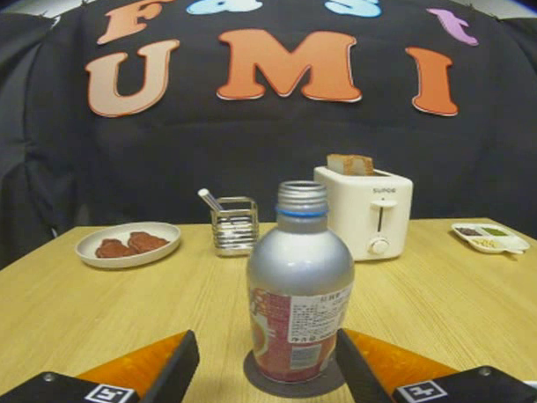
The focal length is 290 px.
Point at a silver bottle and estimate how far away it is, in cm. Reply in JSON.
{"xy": [299, 277], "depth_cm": 16.4}
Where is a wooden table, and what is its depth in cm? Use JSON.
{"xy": [56, 313], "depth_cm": 32.2}
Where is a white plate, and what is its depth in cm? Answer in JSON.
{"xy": [128, 245], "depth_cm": 54.0}
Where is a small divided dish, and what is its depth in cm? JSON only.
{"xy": [489, 237], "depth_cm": 49.5}
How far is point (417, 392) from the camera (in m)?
0.070
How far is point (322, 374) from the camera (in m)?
0.227
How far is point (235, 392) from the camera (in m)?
0.221
